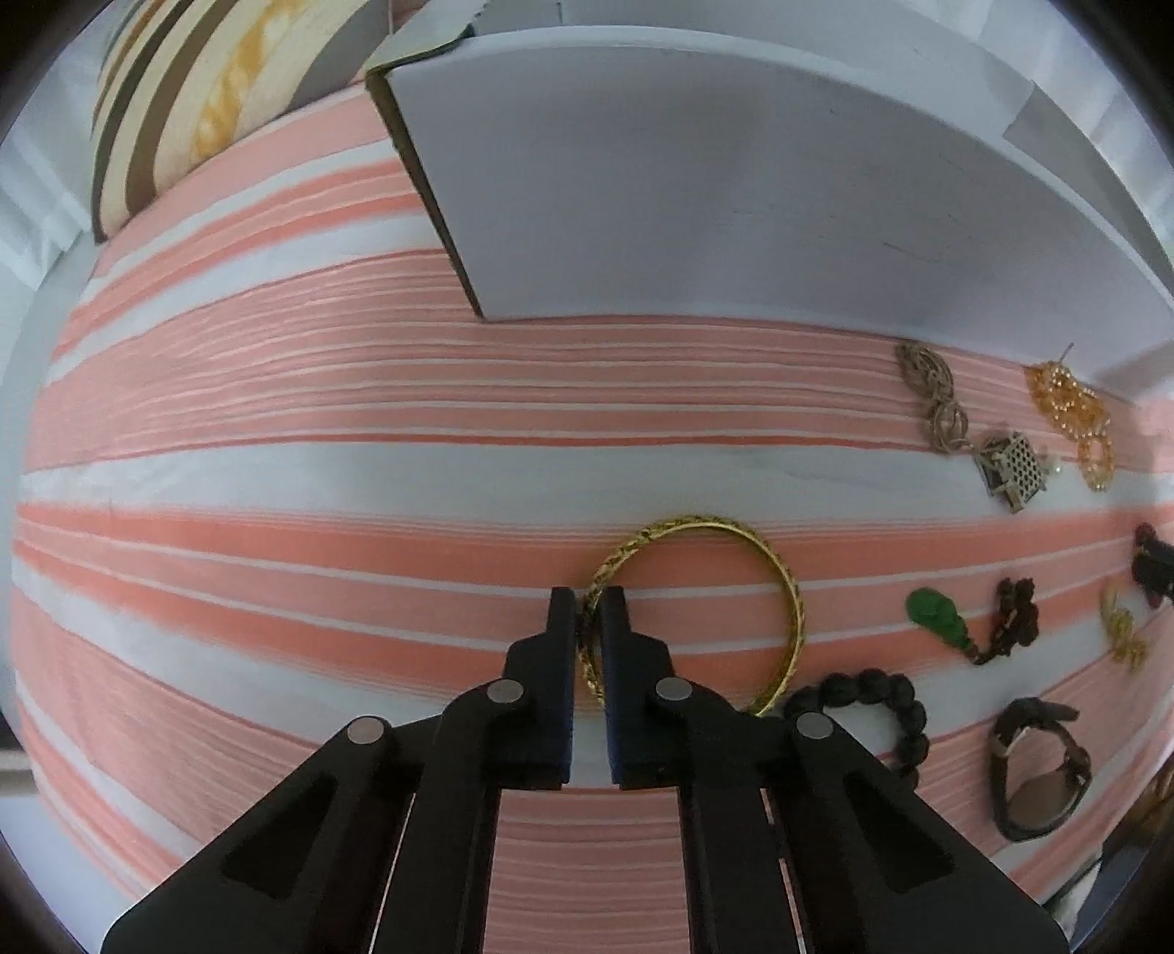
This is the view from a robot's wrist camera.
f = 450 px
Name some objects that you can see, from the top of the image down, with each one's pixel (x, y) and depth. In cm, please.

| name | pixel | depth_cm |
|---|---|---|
| green pendant | [928, 608] | 11.3 |
| black bead bracelet | [873, 686] | 10.6 |

